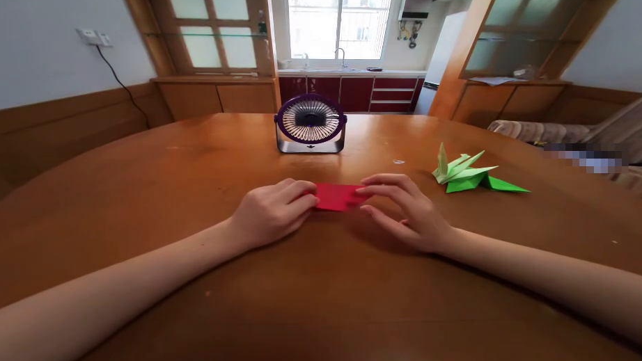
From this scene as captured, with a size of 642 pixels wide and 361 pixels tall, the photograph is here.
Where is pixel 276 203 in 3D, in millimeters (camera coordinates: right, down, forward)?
(-47, 31, 241)

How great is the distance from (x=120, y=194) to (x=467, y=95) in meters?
2.156

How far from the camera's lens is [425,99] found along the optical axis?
2512 mm

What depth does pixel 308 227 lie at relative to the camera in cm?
33.2

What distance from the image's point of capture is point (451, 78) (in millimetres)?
1701

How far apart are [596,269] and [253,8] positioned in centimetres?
214.0

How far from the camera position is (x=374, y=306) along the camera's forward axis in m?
0.242

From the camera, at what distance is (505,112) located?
1800mm

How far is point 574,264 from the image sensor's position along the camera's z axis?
0.228m

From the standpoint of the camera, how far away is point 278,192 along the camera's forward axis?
0.815 feet

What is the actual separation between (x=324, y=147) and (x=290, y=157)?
95 mm

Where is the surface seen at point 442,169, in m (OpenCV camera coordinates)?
(0.226, -0.029, 0.415)

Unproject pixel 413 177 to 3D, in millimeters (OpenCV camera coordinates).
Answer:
(183, -9, 446)

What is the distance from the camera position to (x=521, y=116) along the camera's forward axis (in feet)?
6.172

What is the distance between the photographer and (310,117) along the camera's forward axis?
489 mm
